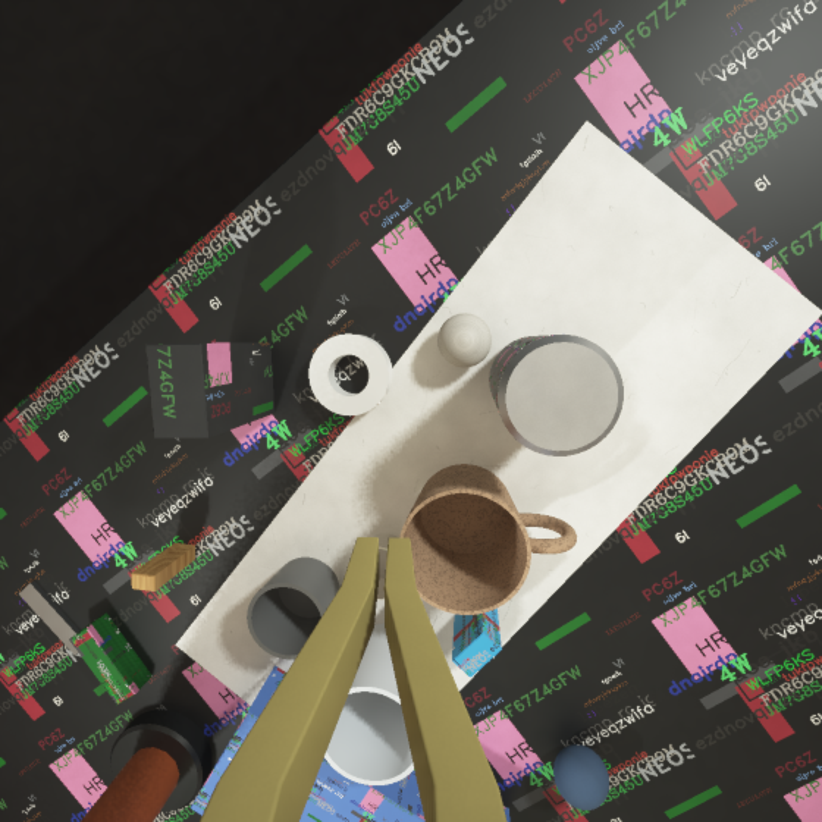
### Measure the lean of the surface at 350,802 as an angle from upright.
90 deg.

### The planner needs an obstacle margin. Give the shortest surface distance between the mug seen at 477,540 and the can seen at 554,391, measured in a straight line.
42 millimetres.

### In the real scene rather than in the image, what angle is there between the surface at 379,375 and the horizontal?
1 deg.

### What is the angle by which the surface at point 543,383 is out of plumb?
90 deg.

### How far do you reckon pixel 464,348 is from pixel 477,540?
160 millimetres.

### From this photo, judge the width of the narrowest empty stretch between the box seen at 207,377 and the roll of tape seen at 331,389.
37 millimetres.

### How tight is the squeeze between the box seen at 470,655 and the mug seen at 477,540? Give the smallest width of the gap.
28 millimetres.

